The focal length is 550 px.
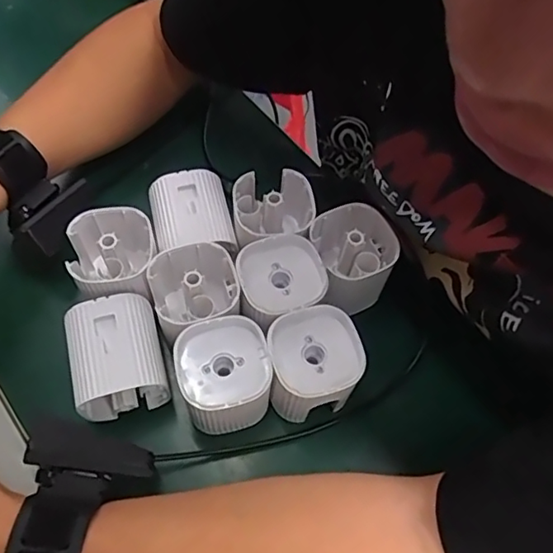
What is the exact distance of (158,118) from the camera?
455 millimetres

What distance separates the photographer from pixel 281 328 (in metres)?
0.341

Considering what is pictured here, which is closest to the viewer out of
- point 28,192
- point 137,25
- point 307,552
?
point 307,552

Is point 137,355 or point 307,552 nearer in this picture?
point 307,552

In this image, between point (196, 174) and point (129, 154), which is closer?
point (196, 174)

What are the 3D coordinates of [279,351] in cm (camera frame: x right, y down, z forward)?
(0.2, 4.6, 33.6)

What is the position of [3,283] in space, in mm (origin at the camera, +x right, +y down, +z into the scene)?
(-215, 6, 433)

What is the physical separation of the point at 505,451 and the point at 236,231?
0.706 feet

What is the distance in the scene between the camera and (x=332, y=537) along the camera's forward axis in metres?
0.273

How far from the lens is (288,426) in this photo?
1.180 ft

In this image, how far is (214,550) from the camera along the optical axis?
273 mm

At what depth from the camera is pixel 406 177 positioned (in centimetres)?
30.9

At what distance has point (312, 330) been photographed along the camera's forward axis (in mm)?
340

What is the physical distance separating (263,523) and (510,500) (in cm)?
11.9

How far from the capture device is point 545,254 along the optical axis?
0.868 feet

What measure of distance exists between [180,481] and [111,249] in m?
0.157

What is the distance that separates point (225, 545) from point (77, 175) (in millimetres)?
293

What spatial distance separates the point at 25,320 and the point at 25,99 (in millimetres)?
167

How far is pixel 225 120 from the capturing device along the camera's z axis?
0.516 metres

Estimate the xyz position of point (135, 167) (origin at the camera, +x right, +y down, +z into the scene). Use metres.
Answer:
(-0.118, -0.091, 0.459)

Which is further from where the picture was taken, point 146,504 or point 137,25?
point 137,25

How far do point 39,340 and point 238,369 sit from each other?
19.1cm

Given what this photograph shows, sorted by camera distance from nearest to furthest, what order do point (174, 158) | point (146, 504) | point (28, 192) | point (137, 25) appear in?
point (146, 504) → point (28, 192) → point (137, 25) → point (174, 158)
